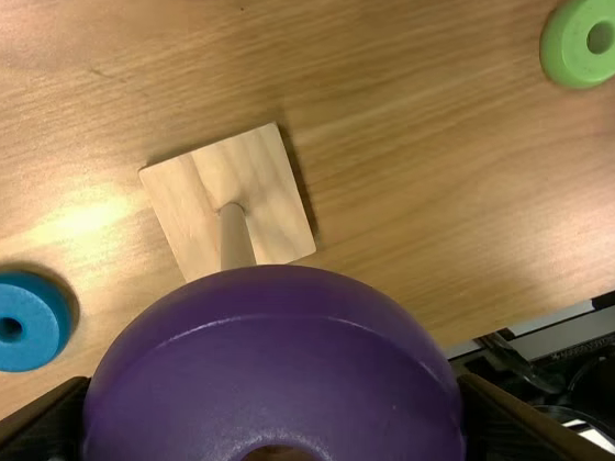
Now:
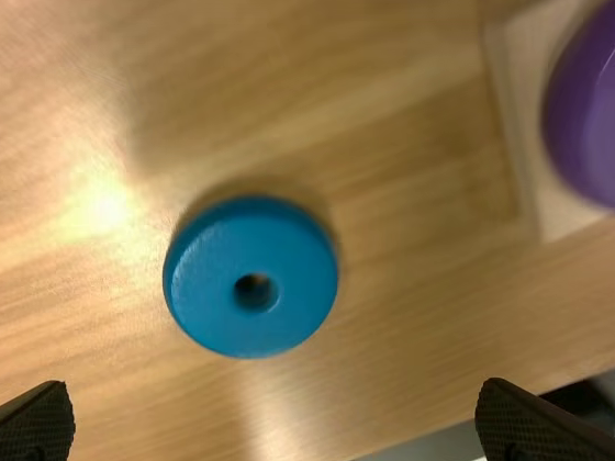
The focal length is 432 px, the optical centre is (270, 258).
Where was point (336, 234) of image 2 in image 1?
[74, 296]
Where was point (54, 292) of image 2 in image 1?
out of view
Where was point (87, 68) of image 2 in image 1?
out of view
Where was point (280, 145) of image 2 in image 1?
[30, 242]
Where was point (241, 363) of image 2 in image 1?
[22, 379]
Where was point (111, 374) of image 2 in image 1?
out of view
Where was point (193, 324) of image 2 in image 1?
out of view
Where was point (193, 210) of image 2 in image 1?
out of view
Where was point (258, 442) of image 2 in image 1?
hidden
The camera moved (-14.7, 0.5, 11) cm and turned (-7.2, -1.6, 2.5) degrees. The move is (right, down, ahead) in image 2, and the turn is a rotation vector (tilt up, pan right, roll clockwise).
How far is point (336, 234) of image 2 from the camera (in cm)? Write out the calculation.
Match in image 1: (74, 296)
Lens distortion: small
With the camera's turn undone = (74, 296) rotated by (7.2, 1.6, -2.5) degrees = (90, 250)
Parallax in x = 90 − 336 = -246 px
Pixels from centre = 90 − 270 = -180 px
Depth = (focal length × move right − pixels from centre × move ahead) / parallax = (432 × (-14.7) − (-180) × 11) / (-246) = (-6350.4 − (-1980)) / (-246) = -4370.4 / (-246) = 17.8 cm
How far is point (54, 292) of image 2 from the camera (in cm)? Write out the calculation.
Match in image 1: out of view, so can't triangulate
Estimated depth ≈ 17.2 cm
